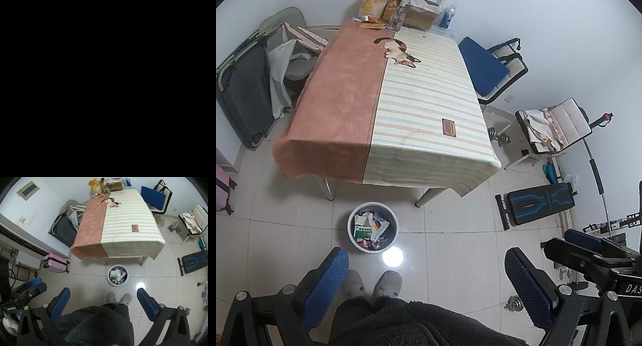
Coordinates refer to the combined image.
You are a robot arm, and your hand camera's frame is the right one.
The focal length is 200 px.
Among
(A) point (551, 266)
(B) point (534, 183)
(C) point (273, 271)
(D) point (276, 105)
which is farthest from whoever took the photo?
(B) point (534, 183)

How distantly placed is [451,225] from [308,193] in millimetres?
971

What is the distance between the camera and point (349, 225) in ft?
2.744

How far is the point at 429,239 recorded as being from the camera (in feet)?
3.972

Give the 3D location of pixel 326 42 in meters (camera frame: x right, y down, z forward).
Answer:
(-0.674, -0.901, 0.959)

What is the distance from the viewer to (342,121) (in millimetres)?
537

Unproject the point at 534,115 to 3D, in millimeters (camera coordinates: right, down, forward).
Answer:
(951, -545, 1543)

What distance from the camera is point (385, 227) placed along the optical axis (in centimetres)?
94.8

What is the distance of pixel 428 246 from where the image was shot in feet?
3.889

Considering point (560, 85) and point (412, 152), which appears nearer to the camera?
point (412, 152)

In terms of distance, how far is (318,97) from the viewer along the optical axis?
0.546 metres

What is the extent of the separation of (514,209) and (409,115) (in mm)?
1278

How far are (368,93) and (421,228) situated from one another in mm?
890

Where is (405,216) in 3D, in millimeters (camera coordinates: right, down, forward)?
(-153, 277, 1219)

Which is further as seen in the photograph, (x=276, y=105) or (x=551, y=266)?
(x=551, y=266)

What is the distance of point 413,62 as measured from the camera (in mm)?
792

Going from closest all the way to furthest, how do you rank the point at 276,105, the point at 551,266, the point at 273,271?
the point at 273,271 → the point at 276,105 → the point at 551,266

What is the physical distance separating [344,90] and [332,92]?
0.045m

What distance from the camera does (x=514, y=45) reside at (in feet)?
4.137

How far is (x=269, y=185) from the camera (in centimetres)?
95.5

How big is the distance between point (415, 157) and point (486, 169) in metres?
0.281

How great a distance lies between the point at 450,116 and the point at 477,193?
957 millimetres

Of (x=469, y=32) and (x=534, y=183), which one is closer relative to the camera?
(x=469, y=32)
